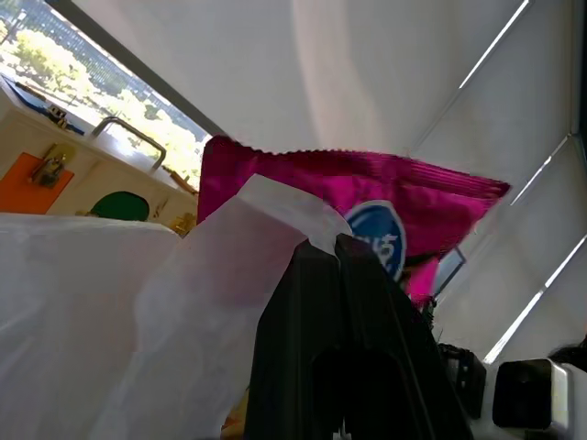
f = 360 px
Less than 0.22 meters between the lens and the surface at (382, 172)? (Y/N)
=> Y
Which is nearer to the camera, would you say: the surface at (106, 205) or the surface at (404, 204)?
=> The surface at (404, 204)
How far from the camera would you say the surface at (433, 211) is?
=> Approx. 0.132 meters
When you look at this photo, can you tell me which of the two, the surface at (66, 129) or the surface at (421, 186), is positioned farther away from the camera that took it?
=> The surface at (66, 129)
